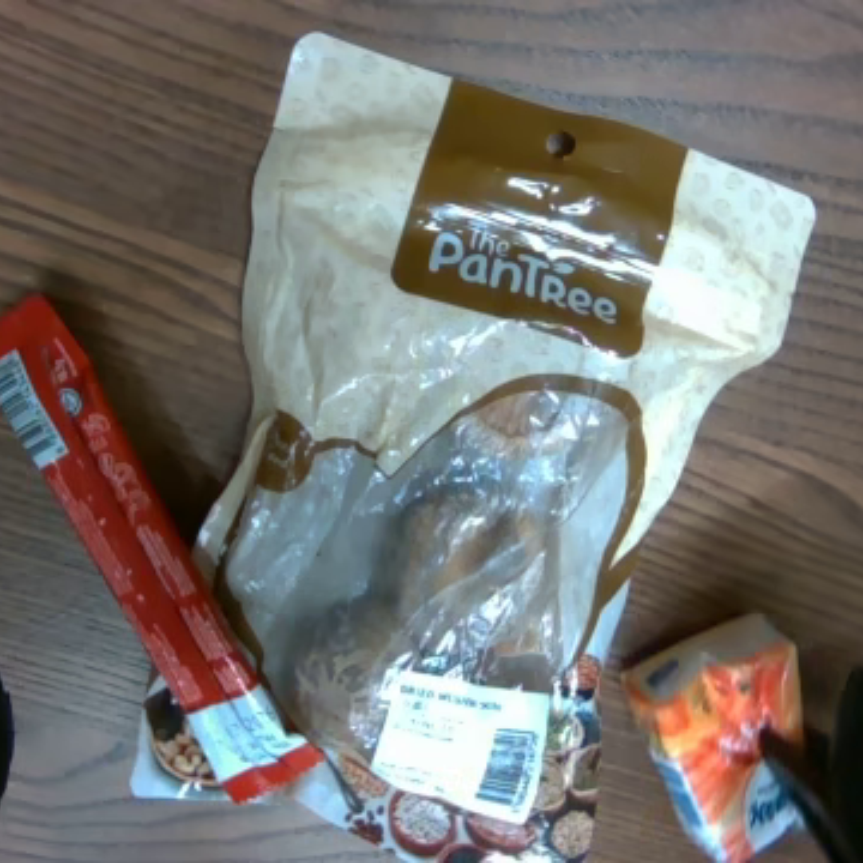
Operator: Would you need to add to the orange pack at (710, 691)'s x-coordinate to reach the centre's x?
(A) yes (B) no
Robot: B
Operator: If a caption for this image read 'the red stick pack at (22, 348) is on the left, the orange pack at (710, 691) is on the right', would the caption contain an error?
(A) yes (B) no
Robot: B
Operator: Moving your eyes upward from the bottom of the picture, which do you hit first: the orange pack at (710, 691) or the red stick pack at (22, 348)?
(A) the red stick pack (B) the orange pack
Robot: B
